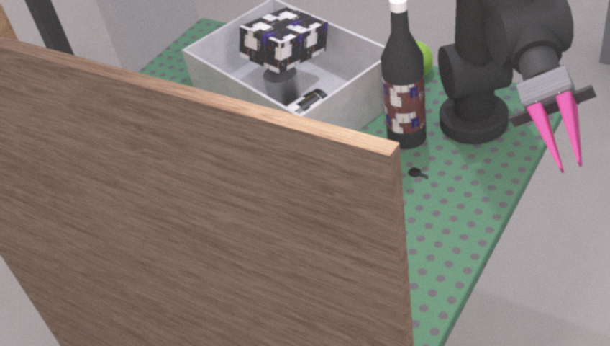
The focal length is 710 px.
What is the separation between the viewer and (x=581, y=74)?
9.093ft

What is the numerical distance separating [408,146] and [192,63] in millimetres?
502

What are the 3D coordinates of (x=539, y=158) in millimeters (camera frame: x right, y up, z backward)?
(436, 27, -1319)

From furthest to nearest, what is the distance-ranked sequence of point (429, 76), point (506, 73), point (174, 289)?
1. point (429, 76)
2. point (506, 73)
3. point (174, 289)

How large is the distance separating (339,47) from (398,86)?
303mm

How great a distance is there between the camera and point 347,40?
149.3cm

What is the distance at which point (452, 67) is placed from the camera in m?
1.25

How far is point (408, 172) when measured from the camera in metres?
1.31

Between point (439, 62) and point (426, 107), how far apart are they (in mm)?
139

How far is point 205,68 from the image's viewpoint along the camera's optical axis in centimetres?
148.4

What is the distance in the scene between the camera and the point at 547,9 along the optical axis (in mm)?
1102

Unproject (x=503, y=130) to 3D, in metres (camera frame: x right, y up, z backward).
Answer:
(0.375, 0.080, -1.347)

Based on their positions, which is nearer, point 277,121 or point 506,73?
point 277,121

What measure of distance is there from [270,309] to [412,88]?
0.50 metres

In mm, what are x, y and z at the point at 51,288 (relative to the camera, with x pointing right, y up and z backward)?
(-528, -240, -1481)

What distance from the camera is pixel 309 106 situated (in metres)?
1.41

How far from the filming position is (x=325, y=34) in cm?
148.9

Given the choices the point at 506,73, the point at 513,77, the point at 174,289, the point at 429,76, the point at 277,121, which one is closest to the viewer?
the point at 277,121

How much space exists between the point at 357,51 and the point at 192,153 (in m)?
0.73

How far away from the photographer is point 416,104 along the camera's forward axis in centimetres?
129.9

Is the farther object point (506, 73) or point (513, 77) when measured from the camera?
point (513, 77)

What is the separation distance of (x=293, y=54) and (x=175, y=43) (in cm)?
47.0
